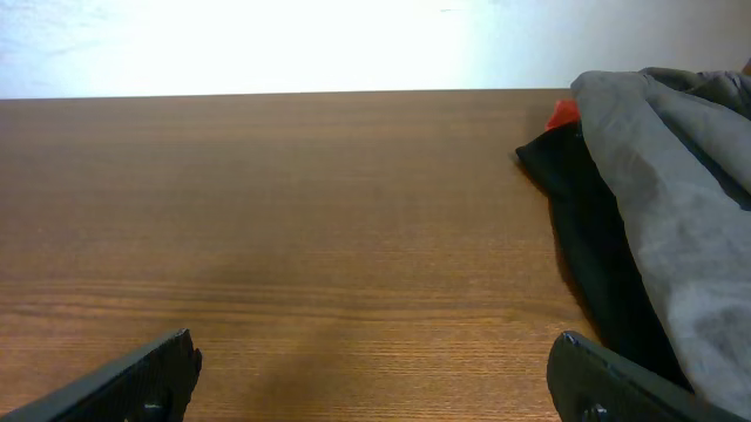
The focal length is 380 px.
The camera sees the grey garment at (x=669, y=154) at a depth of 28.7 centimeters.
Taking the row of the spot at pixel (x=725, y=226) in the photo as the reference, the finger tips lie below it.
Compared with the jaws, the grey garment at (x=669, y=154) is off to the right.
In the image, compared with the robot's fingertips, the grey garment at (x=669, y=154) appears higher.
